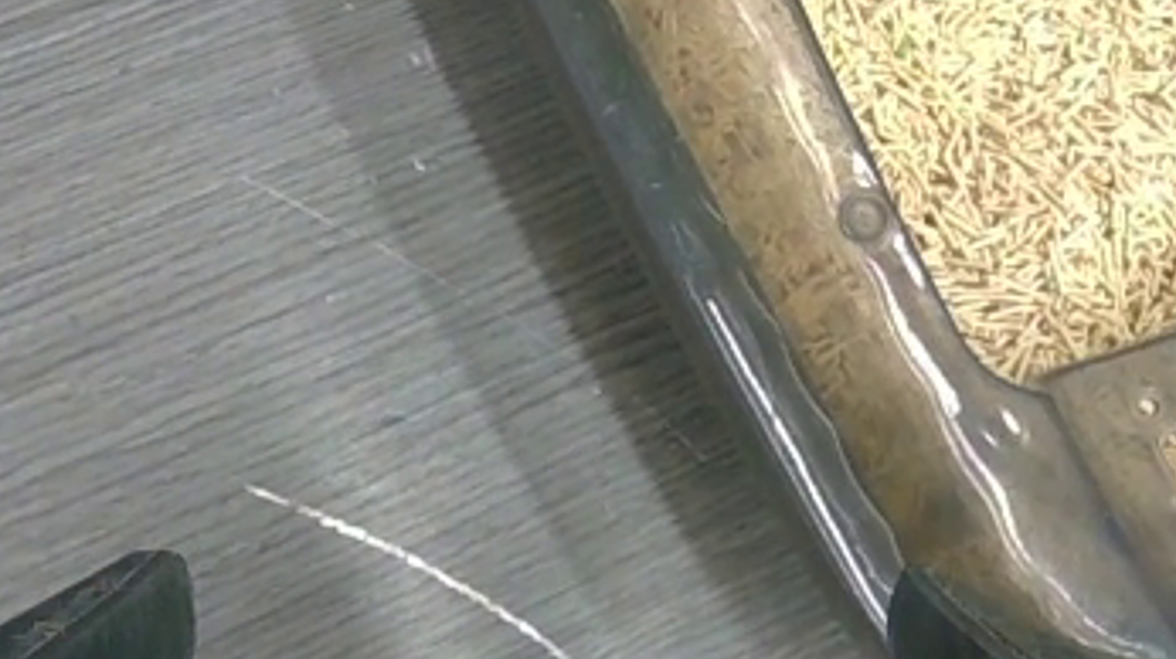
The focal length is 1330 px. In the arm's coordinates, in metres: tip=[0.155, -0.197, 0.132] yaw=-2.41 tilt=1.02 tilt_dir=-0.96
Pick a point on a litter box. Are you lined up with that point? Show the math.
Litter box: pixel (1160, 514)
Going straight down, the gripper lands at: (427, 598)
Error right in the image ~ 0.105 m
Error up in the image ~ 0.013 m
Image right, in the arm's axes = (cos(yaw), sin(yaw)) = (cos(-2.41), sin(-2.41)) = (-0.744, -0.668)
Image up, in the arm's axes = (-sin(yaw), cos(yaw)) = (0.668, -0.744)
Move = error right * image right + error up * image up = 0.105 * (-0.744, -0.668) + 0.013 * (0.668, -0.744) = (-0.069, -0.080) m
Goal = tip + move = (0.155, -0.197) + (-0.069, -0.080) = (0.086, -0.277) m
Distance to move = sqrt((-0.069)**2 + (-0.080)**2) = 0.106 m
Lined up (within 0.02 m)? 0.106 >= 0.02, so no
